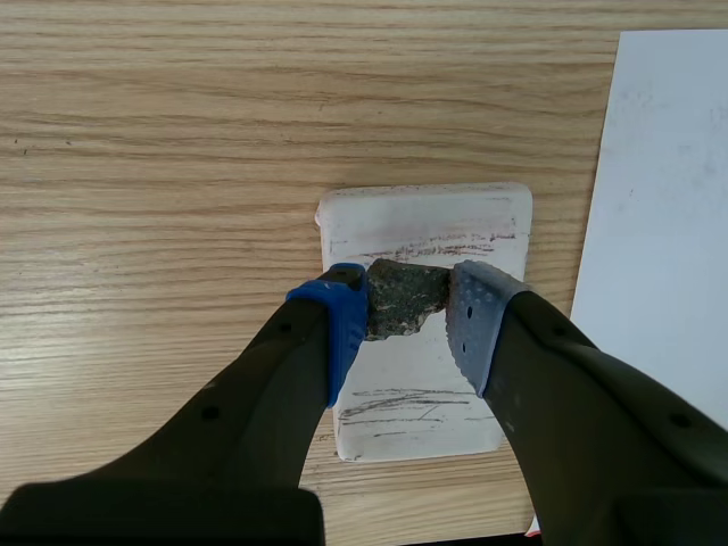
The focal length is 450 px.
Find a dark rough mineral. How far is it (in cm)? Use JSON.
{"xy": [400, 298], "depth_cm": 13.4}
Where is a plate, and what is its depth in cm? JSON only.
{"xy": [421, 388], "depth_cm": 14.4}
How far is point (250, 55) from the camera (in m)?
0.114
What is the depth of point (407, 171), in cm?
13.0
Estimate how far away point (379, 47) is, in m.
0.116
